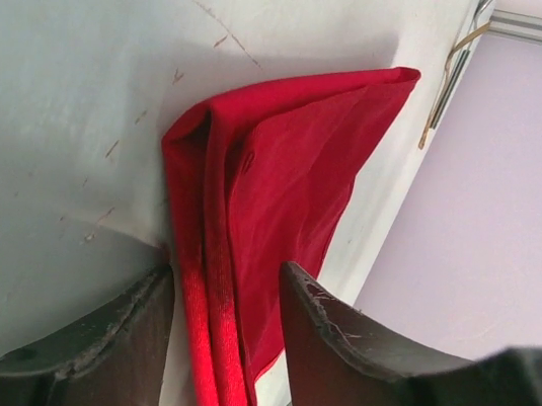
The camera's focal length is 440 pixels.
range to point 122,182: 11 centimetres
camera-to-point 152,334 distance: 11 centimetres
point 148,130 camera depth: 11 centimetres
